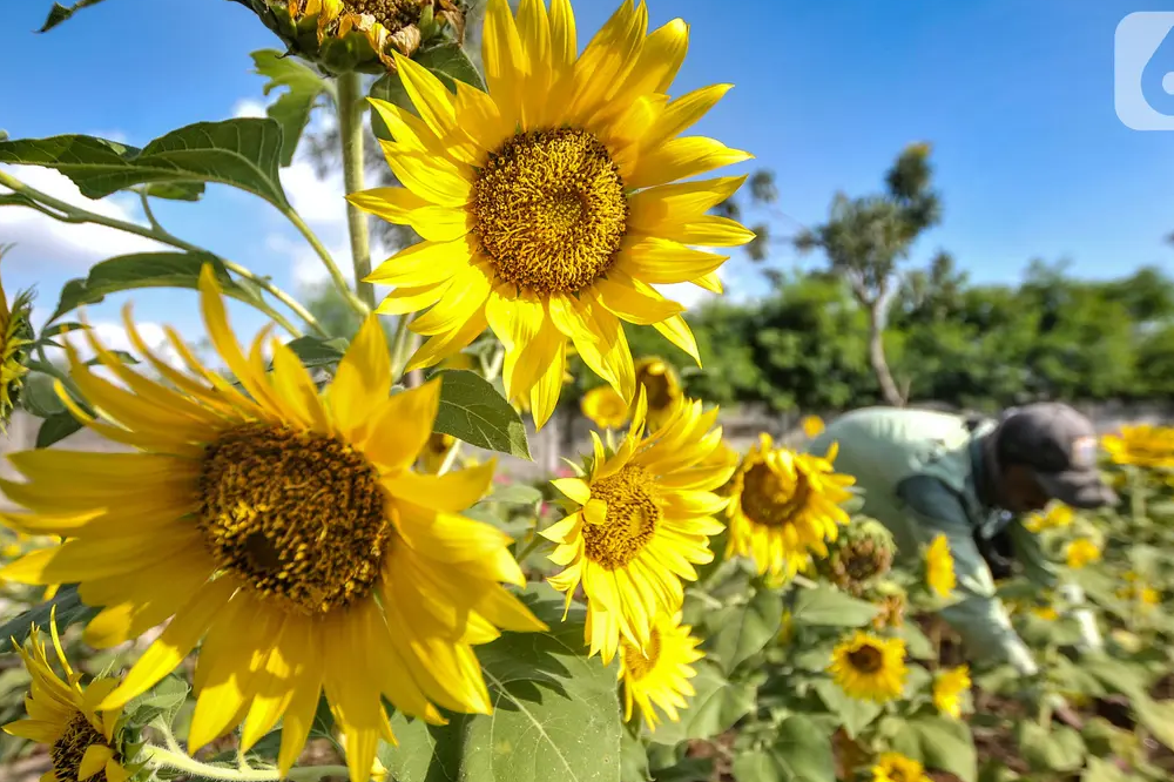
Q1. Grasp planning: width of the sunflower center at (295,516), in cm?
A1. Roughly 6.2 centimeters.

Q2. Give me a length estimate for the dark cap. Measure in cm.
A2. About 21.8 centimeters.

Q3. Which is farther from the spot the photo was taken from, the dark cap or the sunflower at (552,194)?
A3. That would be the dark cap.

